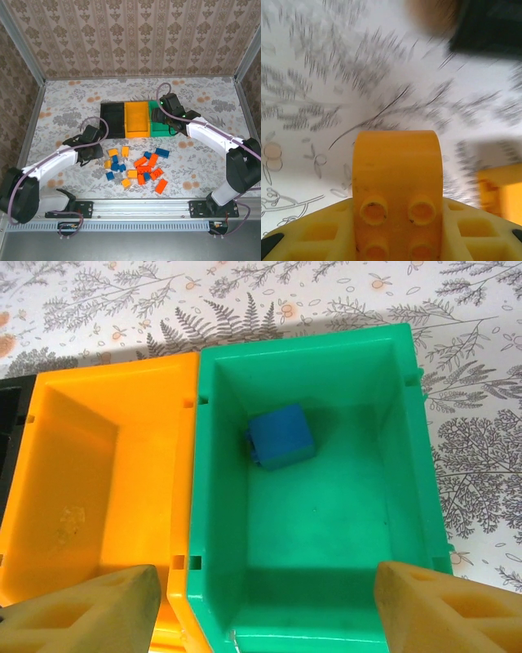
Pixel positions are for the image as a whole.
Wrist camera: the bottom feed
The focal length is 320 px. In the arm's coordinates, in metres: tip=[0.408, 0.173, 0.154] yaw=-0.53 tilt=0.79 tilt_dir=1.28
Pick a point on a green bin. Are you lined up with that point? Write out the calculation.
Green bin: pixel (302, 347)
Spot straight below the gripper: (310, 569)
Error right in the picture ≈ 0.009 m (measured parallel to the ground, though from here the point appears left of the landing spot)
Error up in the picture ≈ 0.119 m
Picture right, in the arm's axes = (cos(yaw), sin(yaw)) = (cos(-0.53), sin(-0.53)) = (0.863, -0.506)
Picture up, in the arm's axes = (-sin(yaw), cos(yaw)) = (0.506, 0.863)
Move = error right * picture right + error up * picture up = 0.009 * (0.863, -0.506) + 0.119 * (0.506, 0.863) = (0.068, 0.098) m
Target = tip + move = (0.408, 0.173) + (0.068, 0.098) = (0.476, 0.271) m
Length of the move = sqrt(0.068^2 + 0.098^2) = 0.119 m
Lined up (within 0.02 m)? 0.119 >= 0.02, so no
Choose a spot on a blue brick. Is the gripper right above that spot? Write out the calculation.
Blue brick: pixel (280, 436)
Spot straight below the gripper: (310, 569)
Error right in the picture ≈ -0.013 m
Error up in the picture ≈ 0.085 m
Picture right, in the arm's axes = (cos(yaw), sin(yaw)) = (cos(-0.53), sin(-0.53)) = (0.863, -0.506)
Picture up, in the arm's axes = (-sin(yaw), cos(yaw)) = (0.506, 0.863)
Move = error right * picture right + error up * picture up = -0.013 * (0.863, -0.506) + 0.085 * (0.506, 0.863) = (0.032, 0.080) m
Target = tip + move = (0.408, 0.173) + (0.032, 0.080) = (0.440, 0.253) m
Length of the move = sqrt(0.032^2 + 0.080^2) = 0.086 m
Lined up (within 0.02 m)? 0.086 >= 0.02, so no
